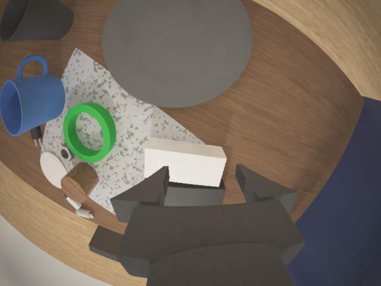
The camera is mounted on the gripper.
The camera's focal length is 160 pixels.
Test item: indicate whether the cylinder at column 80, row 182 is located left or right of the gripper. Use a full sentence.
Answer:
With the gripper as reference, the cylinder at column 80, row 182 sits to the left.
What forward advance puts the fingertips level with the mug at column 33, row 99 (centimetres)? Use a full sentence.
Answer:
The forward offset of the mug at column 33, row 99 from the gripper's fingertips along the approach axis is 3.3 centimetres.
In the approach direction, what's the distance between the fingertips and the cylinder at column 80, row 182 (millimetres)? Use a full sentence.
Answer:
In the gripper's forward direction, the gap from the tips to the cylinder at column 80, row 182 measures 61 millimetres.
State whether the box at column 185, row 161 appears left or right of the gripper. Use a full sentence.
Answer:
With respect to the fingers, the box at column 185, row 161 is located on the left.
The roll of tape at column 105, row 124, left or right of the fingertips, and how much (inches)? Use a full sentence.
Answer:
Relative to the jaws, the side-to-side position of the roll of tape at column 105, row 124 is 5.4 inches to the left.
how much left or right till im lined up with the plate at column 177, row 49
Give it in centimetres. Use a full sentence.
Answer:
The off-center distance of the plate at column 177, row 49 from the gripper centerline is 3.0 centimetres to the left.
